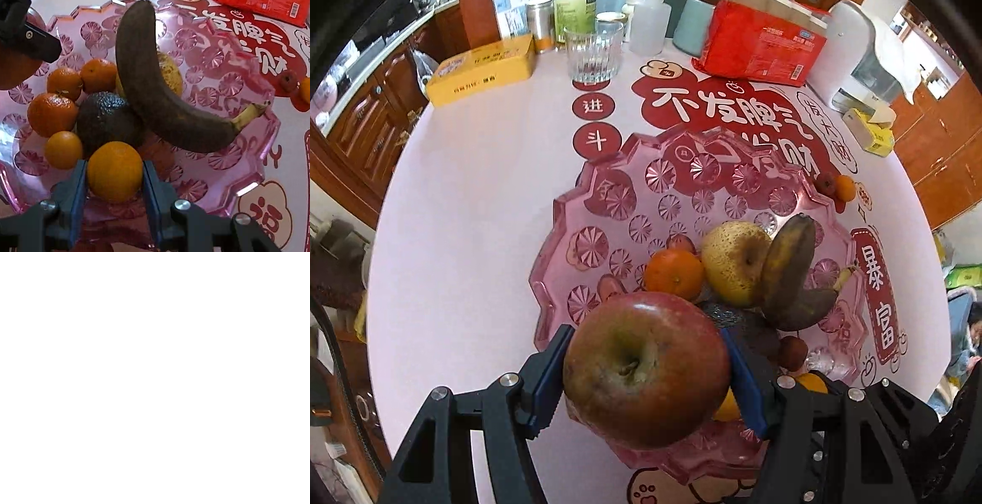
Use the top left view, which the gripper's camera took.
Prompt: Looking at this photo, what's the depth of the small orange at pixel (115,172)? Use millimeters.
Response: It's about 107 millimeters away.

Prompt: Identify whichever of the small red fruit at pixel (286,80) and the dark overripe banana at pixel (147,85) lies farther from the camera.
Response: Farther: the small red fruit

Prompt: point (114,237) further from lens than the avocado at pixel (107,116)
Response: nope

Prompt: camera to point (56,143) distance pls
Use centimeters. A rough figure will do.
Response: About 14 centimeters from the camera.

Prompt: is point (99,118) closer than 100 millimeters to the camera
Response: nope

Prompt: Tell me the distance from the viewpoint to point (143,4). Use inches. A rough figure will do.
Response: It's about 5 inches away.

